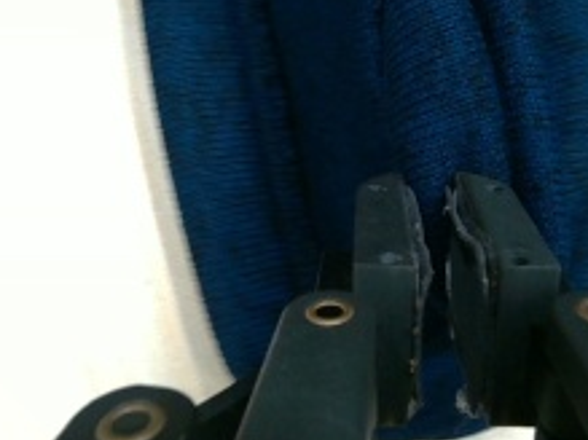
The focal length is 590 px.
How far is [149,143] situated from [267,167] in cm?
3.6

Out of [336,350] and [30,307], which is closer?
[336,350]

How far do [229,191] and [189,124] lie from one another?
20mm

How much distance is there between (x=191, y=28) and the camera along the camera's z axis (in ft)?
0.496

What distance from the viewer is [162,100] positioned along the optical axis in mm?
153

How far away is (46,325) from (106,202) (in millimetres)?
32

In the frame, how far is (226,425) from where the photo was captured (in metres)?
0.068

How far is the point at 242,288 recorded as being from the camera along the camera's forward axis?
0.137 meters

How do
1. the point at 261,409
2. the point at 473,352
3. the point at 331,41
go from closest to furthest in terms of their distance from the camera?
the point at 261,409
the point at 473,352
the point at 331,41

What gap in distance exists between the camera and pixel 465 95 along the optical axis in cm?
9.9

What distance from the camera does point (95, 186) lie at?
15.6 cm

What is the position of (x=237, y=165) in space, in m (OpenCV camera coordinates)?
(-0.013, -0.013, 0.144)

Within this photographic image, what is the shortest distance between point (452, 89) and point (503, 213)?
0.089ft

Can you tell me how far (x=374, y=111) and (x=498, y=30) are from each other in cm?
3.0

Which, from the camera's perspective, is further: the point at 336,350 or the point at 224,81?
the point at 224,81

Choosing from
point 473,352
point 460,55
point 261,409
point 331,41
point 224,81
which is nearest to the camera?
point 261,409

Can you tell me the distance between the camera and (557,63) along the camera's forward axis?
5.23 inches

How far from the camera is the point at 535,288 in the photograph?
0.231ft

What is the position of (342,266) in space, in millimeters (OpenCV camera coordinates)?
(8, 7, 88)

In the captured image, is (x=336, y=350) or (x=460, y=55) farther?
(x=460, y=55)

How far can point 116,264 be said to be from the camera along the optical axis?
0.503 ft

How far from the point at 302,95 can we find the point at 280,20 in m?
0.022

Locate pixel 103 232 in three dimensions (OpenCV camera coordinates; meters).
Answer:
(-0.047, 0.003, 0.155)
